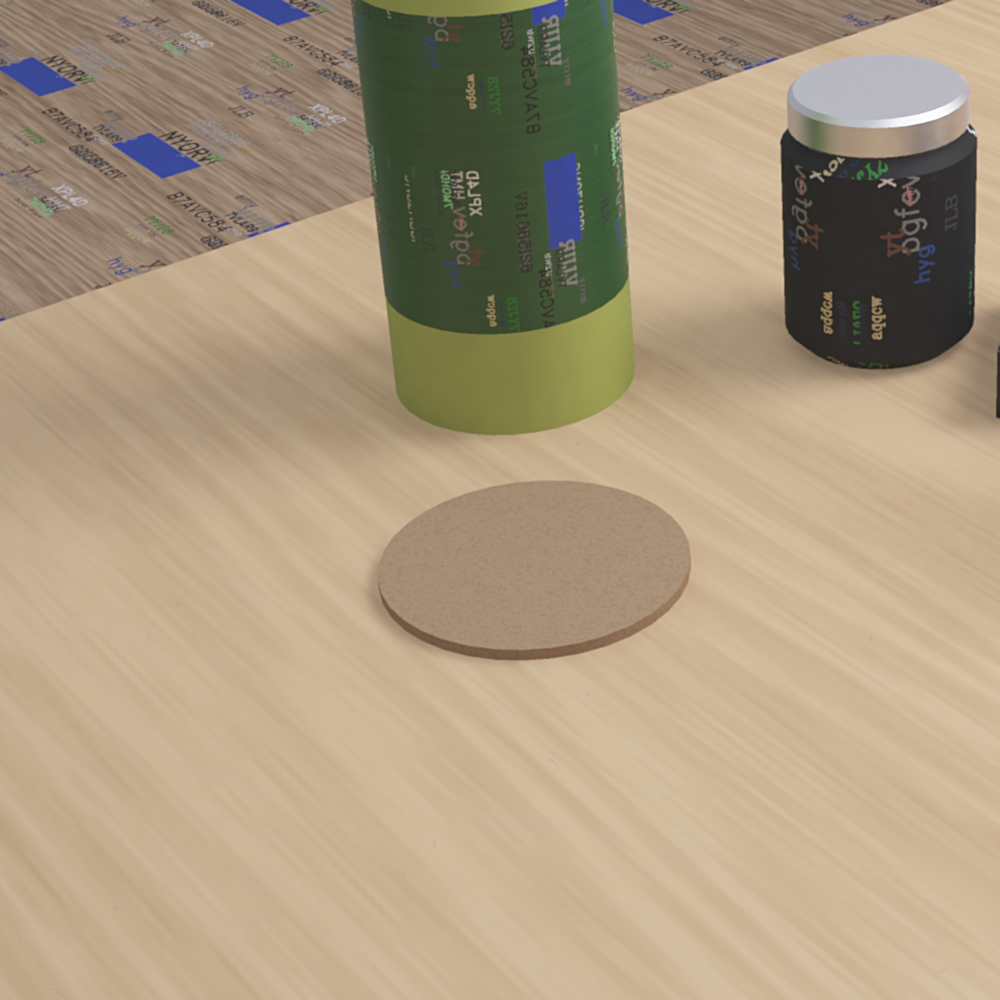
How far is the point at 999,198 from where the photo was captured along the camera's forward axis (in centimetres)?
103.9

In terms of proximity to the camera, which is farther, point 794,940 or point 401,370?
point 401,370

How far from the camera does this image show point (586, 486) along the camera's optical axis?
0.86 metres

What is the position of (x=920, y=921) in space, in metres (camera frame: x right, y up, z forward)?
(0.109, -0.109, 0.669)

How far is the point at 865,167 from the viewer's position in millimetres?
882

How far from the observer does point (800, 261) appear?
36.01 inches

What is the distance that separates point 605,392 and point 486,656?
0.16 meters

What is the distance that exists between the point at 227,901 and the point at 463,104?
0.935ft

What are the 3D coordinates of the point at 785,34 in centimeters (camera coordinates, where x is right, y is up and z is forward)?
(34.7, 56.6, 312.8)

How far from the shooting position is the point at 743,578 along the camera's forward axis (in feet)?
2.67

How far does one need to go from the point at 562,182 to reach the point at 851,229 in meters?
0.11

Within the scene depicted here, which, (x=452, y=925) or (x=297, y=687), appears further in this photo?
(x=297, y=687)

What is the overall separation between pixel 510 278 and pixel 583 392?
0.06 metres

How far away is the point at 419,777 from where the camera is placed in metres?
0.74

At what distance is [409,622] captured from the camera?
0.80m

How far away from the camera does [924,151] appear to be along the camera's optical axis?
2.886 feet

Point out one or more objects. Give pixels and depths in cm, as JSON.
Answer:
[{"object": "jar", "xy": [879, 211], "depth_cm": 88.6}]

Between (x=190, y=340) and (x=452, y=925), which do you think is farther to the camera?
(x=190, y=340)
